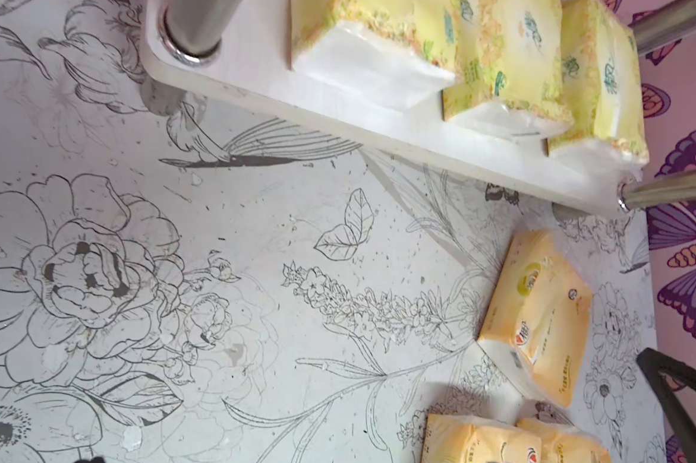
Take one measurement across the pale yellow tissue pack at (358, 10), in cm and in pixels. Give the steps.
Physical size ≈ 9.2 cm
Endpoints: (290, 10), (456, 10)
Apparent size = 456 - 290 = 166 px
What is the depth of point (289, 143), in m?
0.29
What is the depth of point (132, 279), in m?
0.22
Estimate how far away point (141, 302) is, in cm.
22.4
